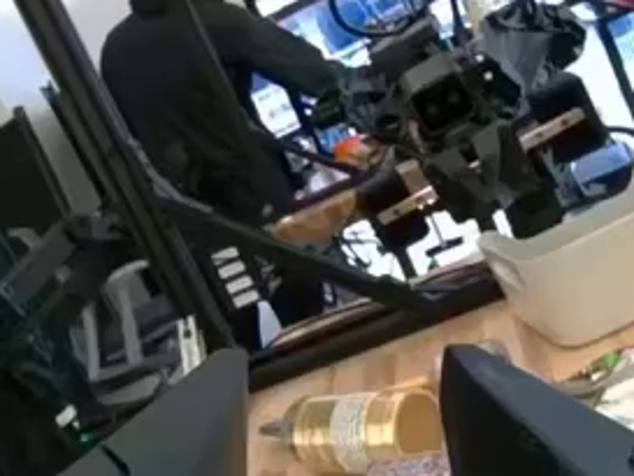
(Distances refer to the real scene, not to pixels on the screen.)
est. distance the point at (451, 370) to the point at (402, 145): 0.488 m
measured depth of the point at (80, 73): 0.734 m
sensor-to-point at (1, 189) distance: 3.508 m
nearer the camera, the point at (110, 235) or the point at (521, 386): the point at (521, 386)
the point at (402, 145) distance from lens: 0.584 m
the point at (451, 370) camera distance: 0.107 m
